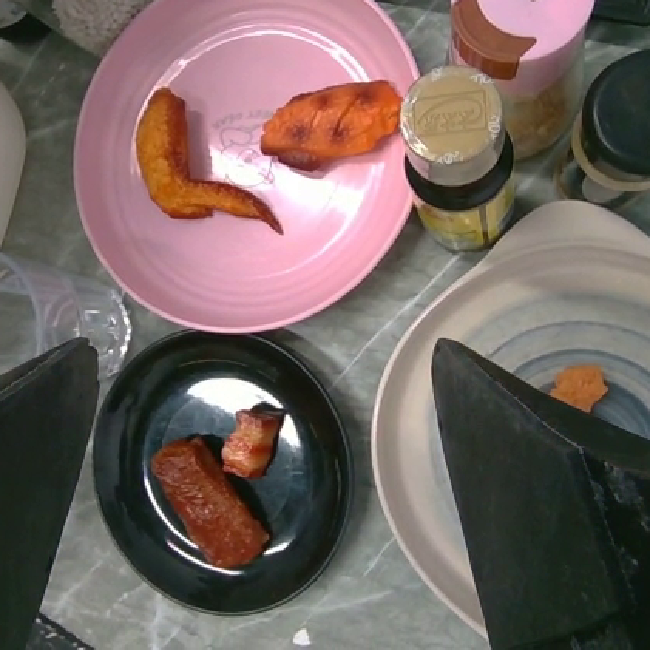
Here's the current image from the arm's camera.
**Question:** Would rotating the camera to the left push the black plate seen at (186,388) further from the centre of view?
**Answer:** no

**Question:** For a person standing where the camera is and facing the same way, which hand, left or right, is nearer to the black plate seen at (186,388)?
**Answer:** left

